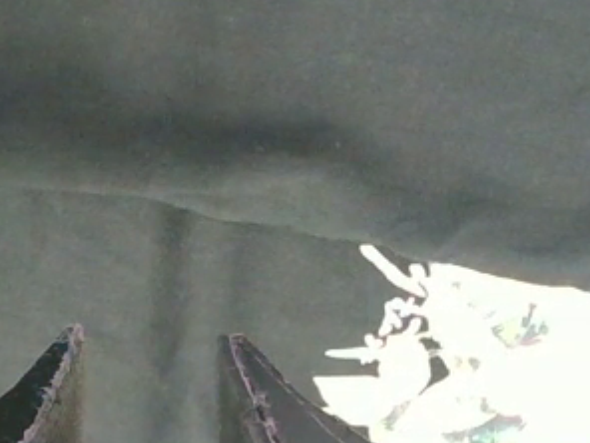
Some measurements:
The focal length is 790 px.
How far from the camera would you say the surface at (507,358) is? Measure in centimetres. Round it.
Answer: Close to 26cm.
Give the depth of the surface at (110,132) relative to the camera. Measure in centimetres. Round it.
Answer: Roughly 17cm from the viewpoint.
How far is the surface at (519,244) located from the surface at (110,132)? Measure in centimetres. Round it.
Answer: They're about 12cm apart.
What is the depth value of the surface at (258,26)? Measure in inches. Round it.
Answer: 7in.
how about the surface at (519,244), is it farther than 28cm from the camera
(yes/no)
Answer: No.
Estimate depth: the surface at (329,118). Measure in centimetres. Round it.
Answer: That's 19cm.
